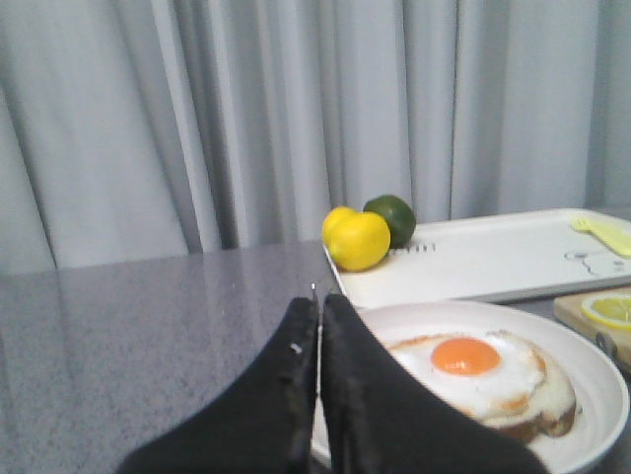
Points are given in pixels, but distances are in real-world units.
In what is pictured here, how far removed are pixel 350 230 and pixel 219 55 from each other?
32.8cm

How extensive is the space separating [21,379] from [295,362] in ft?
1.320

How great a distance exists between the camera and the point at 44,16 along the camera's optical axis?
0.655m

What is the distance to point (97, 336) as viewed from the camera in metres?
0.464

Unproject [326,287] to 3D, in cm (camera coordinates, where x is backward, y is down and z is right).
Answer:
(-52.4, 7.9, 1.1)

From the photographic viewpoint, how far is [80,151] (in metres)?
0.694

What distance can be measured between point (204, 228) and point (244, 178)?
0.097 meters

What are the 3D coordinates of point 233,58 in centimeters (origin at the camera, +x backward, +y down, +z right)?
(-68.7, -22.1, -11.8)

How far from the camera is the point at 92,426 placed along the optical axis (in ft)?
1.058

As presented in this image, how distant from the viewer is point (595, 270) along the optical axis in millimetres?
492

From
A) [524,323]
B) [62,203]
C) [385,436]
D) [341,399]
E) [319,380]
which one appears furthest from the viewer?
[62,203]

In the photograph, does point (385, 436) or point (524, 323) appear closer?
point (385, 436)

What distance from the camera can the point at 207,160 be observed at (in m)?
0.728

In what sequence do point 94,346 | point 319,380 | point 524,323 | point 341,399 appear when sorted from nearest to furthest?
point 341,399, point 319,380, point 524,323, point 94,346

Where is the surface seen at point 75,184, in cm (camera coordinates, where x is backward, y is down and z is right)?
(-70.7, -4.5, -34.9)

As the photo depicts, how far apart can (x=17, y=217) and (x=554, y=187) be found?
81.2 cm

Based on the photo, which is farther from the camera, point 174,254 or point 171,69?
point 174,254

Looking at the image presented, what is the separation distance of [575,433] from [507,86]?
62.8 centimetres

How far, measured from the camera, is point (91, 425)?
322mm

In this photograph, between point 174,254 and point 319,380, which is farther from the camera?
point 174,254

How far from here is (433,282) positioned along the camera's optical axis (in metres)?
0.504

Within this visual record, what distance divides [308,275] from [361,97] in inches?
11.50

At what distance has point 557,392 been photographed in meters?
0.285
